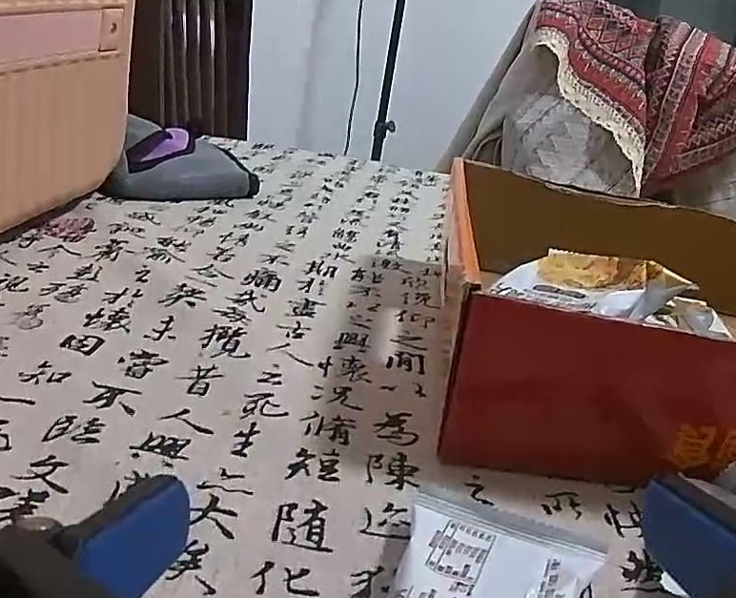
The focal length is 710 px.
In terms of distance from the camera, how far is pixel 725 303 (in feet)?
1.49

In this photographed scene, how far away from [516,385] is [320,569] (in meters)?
0.09

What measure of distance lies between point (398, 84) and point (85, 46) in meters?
1.43

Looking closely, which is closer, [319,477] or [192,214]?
[319,477]

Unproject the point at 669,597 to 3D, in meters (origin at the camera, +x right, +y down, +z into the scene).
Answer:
(0.097, 0.098, 0.203)

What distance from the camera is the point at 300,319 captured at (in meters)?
0.36

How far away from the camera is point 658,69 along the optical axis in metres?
1.11

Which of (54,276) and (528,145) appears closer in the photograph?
(54,276)

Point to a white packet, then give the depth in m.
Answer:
[481,591], 0.183 m

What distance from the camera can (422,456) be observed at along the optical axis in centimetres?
26.3

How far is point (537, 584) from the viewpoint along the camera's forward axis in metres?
0.19

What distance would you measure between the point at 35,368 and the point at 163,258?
13.4cm

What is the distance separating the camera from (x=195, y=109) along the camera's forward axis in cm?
101.4

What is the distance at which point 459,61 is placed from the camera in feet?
5.90

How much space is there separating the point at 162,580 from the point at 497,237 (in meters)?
0.32

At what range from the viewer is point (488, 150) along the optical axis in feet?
4.07

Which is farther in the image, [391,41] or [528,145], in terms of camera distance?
[391,41]

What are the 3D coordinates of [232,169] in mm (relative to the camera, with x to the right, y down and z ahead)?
(-109, -103, 558)
